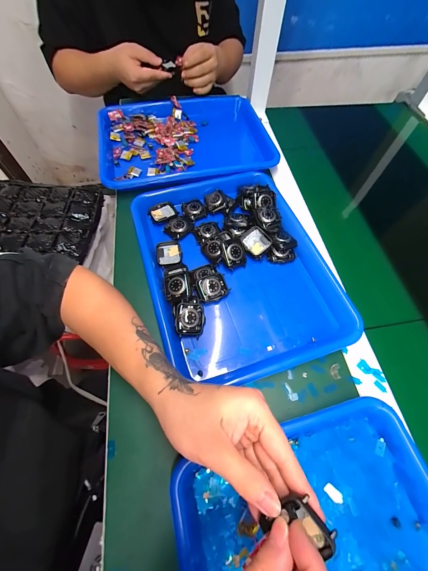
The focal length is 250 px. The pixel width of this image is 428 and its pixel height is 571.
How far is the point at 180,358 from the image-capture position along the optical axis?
1.024ft

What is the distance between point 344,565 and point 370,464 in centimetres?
8.9

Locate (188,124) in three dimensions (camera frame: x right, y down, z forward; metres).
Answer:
(-0.055, -0.346, 0.529)

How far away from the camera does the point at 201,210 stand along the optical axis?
422mm

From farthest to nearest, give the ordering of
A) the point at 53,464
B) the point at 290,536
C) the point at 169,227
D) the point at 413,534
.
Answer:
the point at 169,227 > the point at 53,464 > the point at 413,534 > the point at 290,536

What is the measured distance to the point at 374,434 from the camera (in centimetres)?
27.6

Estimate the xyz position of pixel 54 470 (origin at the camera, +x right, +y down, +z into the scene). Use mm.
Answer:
(-192, 222, 295)

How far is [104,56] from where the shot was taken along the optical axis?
55.6 cm

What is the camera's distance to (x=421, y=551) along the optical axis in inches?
9.08

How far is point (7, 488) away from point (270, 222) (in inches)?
17.55

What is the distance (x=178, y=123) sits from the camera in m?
0.53

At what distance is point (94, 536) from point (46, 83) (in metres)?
1.26

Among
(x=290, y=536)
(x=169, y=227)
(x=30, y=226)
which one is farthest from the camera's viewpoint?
(x=30, y=226)

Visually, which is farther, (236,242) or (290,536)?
(236,242)

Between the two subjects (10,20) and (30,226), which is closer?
(30,226)

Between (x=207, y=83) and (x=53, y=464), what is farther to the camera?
(x=207, y=83)

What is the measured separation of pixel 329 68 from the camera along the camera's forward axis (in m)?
1.01

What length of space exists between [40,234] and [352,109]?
0.81 meters

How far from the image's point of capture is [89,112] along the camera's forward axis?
3.126 feet

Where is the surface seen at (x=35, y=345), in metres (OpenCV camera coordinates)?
(-0.233, 0.078, 0.321)

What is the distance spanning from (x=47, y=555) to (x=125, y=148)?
60.0cm

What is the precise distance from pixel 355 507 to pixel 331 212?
2.913ft

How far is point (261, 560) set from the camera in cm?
15.2
